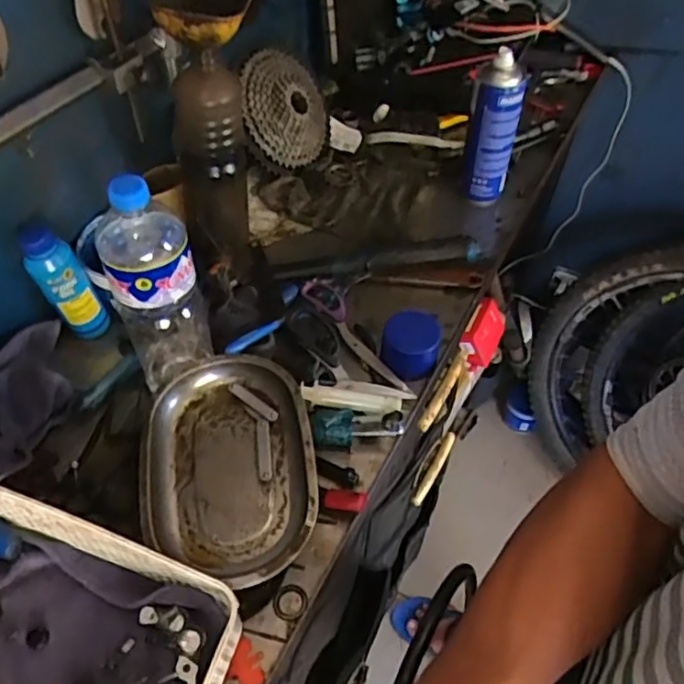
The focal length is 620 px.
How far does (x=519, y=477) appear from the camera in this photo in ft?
5.085

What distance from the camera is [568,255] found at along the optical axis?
150.6 centimetres

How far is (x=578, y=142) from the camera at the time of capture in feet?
4.080

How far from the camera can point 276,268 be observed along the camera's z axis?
30.58 inches

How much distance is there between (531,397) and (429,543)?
43.3 centimetres

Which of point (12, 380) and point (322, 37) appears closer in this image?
point (12, 380)

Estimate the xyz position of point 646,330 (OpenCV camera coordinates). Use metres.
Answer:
(0.657, -0.025, 1.343)

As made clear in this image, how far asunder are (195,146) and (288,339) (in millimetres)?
236

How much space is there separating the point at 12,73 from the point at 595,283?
113.2 cm

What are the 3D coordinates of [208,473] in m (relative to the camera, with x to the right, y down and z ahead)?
(-0.125, 0.123, 0.583)

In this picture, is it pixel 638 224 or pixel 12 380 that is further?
pixel 638 224

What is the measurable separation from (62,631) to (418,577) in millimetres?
1144

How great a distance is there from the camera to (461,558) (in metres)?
1.519

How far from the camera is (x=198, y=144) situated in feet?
2.250

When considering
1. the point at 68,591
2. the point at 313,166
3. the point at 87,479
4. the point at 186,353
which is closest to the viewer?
the point at 68,591

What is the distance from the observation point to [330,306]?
0.751 m

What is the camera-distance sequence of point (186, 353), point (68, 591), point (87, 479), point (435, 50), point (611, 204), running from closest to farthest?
point (68, 591) → point (87, 479) → point (186, 353) → point (435, 50) → point (611, 204)

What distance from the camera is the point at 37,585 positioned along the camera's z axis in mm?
517

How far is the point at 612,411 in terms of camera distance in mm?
1442

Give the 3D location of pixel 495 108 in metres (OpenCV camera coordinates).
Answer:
(0.194, -0.295, 0.789)

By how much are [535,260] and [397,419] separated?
1030 mm

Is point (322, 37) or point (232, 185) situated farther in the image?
point (322, 37)
